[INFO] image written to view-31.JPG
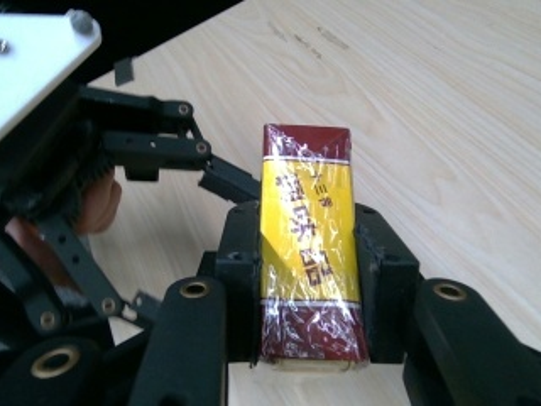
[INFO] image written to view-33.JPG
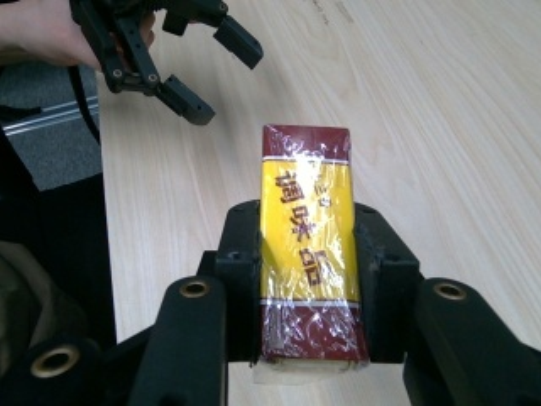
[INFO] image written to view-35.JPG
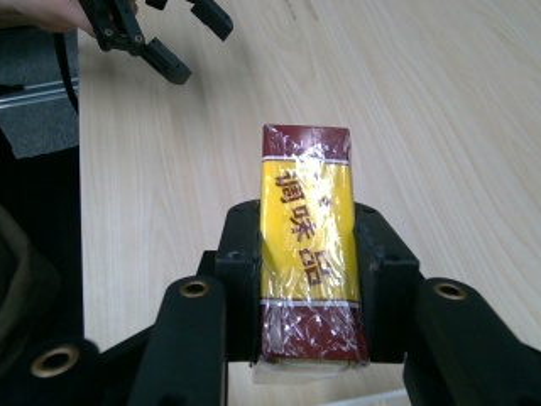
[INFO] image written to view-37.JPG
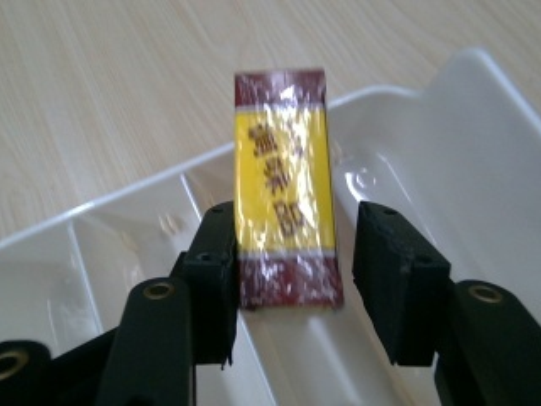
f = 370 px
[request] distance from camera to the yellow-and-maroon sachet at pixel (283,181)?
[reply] 10.6 centimetres
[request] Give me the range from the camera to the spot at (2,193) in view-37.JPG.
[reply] 22.5 centimetres
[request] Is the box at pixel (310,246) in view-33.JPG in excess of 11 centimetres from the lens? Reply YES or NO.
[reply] NO
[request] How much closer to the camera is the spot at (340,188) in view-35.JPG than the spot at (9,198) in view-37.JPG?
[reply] 12.9 centimetres
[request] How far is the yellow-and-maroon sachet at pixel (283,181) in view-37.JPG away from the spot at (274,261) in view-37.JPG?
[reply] 2.8 centimetres
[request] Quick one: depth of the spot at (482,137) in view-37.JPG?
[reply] 14.8 centimetres
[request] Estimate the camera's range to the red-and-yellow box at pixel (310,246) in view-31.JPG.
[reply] 8.8 centimetres
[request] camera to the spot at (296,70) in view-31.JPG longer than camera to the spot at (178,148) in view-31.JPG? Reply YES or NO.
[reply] YES
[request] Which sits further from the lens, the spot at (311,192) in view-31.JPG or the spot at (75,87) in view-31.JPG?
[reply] The spot at (75,87) in view-31.JPG
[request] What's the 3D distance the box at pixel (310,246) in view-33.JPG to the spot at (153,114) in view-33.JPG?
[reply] 32.3 centimetres
